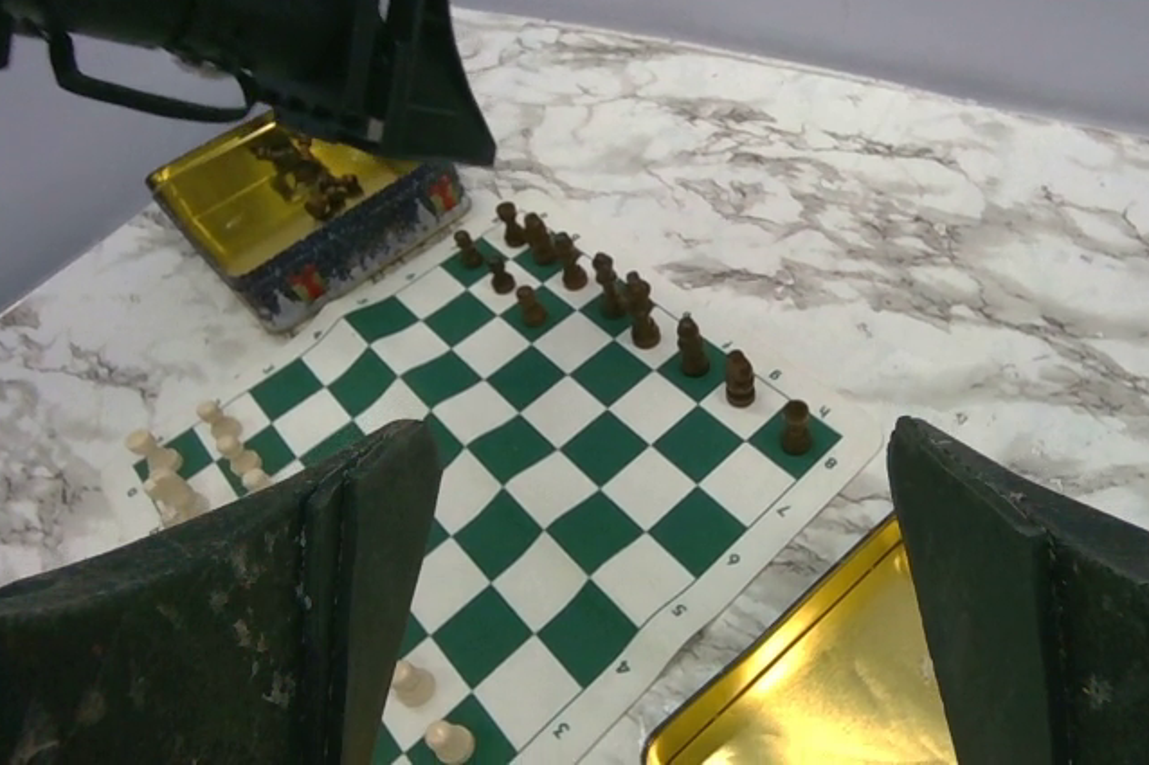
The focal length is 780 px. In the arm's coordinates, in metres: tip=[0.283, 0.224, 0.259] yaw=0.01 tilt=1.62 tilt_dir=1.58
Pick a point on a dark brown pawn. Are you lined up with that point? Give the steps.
Dark brown pawn: at (737, 368)
Going straight down, the gripper lands: below the image
Offset right in the image: about 0.011 m
Offset up in the image: about 0.187 m
Image right, in the arm's axes = (cos(yaw), sin(yaw)) = (cos(0.01), sin(0.01)) = (1.000, 0.010)
Image up, in the arm's axes = (-sin(yaw), cos(yaw)) = (-0.010, 1.000)
Move = offset right * image right + offset up * image up = 0.011 * (1.000, 0.010) + 0.187 * (-0.010, 1.000) = (0.009, 0.187) m
New position = tip + move = (0.283, 0.224) + (0.009, 0.187) = (0.292, 0.411) m
Length of the move = sqrt(0.009^2 + 0.187^2) = 0.187 m
Lined up (within 0.02 m)? 0.187 >= 0.02, so no
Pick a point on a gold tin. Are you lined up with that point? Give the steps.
Gold tin: at (823, 701)
Going straight down, the gripper lands: below the image
Offset right in the image: about 0.039 m
Offset up in the image: about 0.027 m
Image right, in the arm's axes = (cos(yaw), sin(yaw)) = (cos(0.01), sin(0.01)) = (1.000, 0.010)
Image up, in the arm's axes = (-sin(yaw), cos(yaw)) = (-0.010, 1.000)
Move = offset right * image right + offset up * image up = 0.039 * (1.000, 0.010) + 0.027 * (-0.010, 1.000) = (0.039, 0.027) m
New position = tip + move = (0.283, 0.224) + (0.039, 0.027) = (0.322, 0.251) m
Length of the move = sqrt(0.039^2 + 0.027^2) = 0.047 m
Lined up (within 0.02 m)? 0.047 >= 0.02, so no
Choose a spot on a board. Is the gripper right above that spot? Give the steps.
Board: at (627, 495)
Going straight down, the gripper lands: below the image
Offset right in the image: about -0.052 m
Offset up in the image: about 0.134 m
Image right, in the arm's axes = (cos(yaw), sin(yaw)) = (cos(0.01), sin(0.01)) = (1.000, 0.010)
Image up, in the arm's axes = (-sin(yaw), cos(yaw)) = (-0.010, 1.000)
Move = offset right * image right + offset up * image up = -0.052 * (1.000, 0.010) + 0.134 * (-0.010, 1.000) = (-0.053, 0.133) m
New position = tip + move = (0.283, 0.224) + (-0.053, 0.133) = (0.230, 0.357) m
Length of the move = sqrt((-0.053)^2 + 0.133^2) = 0.143 m
Lined up (within 0.02 m)? 0.143 >= 0.02, so no
